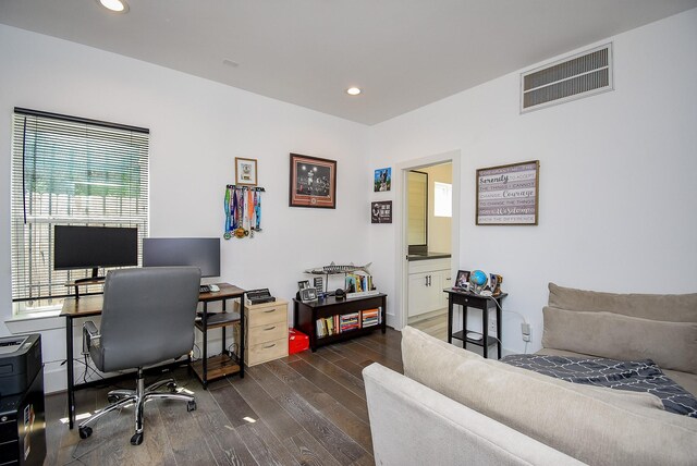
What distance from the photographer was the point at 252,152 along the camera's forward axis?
3373 mm

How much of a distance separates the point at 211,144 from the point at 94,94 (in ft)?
3.12

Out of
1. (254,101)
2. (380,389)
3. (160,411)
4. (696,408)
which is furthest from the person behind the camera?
(254,101)

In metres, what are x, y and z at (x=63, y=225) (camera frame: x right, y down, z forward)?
(-2.12, -0.05, 2.30)

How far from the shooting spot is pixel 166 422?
2068 millimetres

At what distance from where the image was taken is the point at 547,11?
2.04m

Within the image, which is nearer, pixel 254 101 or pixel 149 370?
pixel 149 370

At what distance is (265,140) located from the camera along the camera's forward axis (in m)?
3.47

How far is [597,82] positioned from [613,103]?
221mm

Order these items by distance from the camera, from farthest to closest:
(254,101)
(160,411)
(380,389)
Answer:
1. (254,101)
2. (160,411)
3. (380,389)

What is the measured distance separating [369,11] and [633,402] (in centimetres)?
239

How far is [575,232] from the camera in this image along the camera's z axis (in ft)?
8.29

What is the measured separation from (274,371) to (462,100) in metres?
3.32

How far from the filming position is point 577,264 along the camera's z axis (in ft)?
8.26

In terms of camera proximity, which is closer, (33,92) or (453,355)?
(453,355)

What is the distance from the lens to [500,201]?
298 cm

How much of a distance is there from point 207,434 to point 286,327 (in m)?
1.30

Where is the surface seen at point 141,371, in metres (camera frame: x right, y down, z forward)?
(-1.42, 0.95, 2.11)

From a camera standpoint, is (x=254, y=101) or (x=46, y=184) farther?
(x=254, y=101)

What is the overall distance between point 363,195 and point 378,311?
1615mm

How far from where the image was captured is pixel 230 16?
84.2 inches

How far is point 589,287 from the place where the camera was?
2443mm

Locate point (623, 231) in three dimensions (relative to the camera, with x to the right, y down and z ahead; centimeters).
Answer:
(204, -1, 230)
